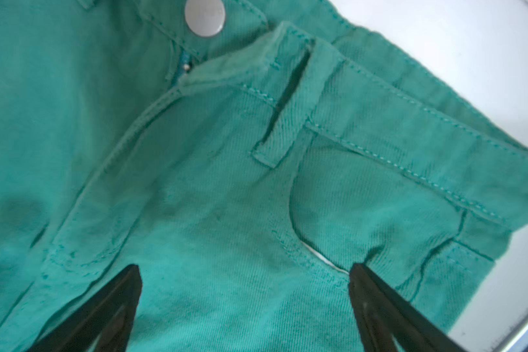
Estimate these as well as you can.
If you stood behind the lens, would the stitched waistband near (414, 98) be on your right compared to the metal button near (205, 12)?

Yes

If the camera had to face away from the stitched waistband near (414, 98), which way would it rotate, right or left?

Left

